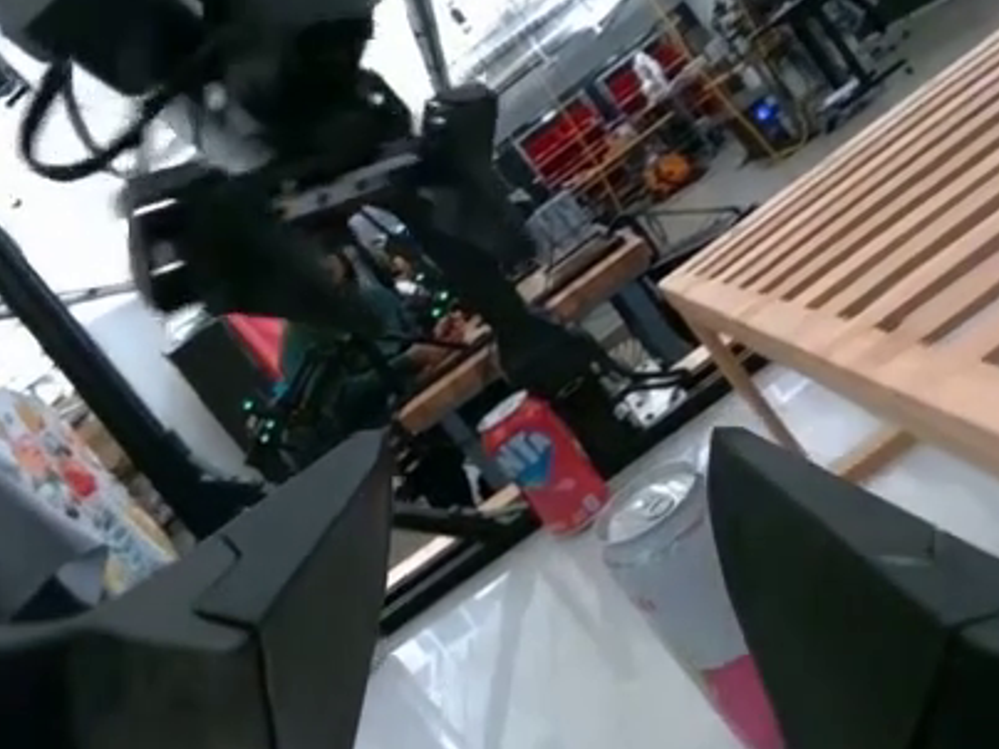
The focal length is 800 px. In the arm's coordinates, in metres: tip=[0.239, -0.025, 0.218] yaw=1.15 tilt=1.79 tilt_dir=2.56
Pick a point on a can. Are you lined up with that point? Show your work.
Can: at (687, 564)
Going straight down, the gripper lands: below the image
Gap right in the image ≈ 0.002 m
Gap up in the image ≈ 0.209 m
Image right, in the arm's axes = (cos(yaw), sin(yaw)) = (cos(1.15), sin(1.15)) = (0.408, 0.913)
Image up, in the arm's axes = (-sin(yaw), cos(yaw)) = (-0.913, 0.408)
Move = gap right × image right + gap up × image up = 0.002 × (0.408, 0.913) + 0.209 × (-0.913, 0.408) = (-0.190, 0.087) m
Goal = tip + move = (0.239, -0.025) + (-0.190, 0.087) = (0.049, 0.062) m
Distance to move = √((-0.190)² + 0.087²) = 0.209 m
Lined up (within 0.02 m)? 0.209 ≥ 0.02, so no
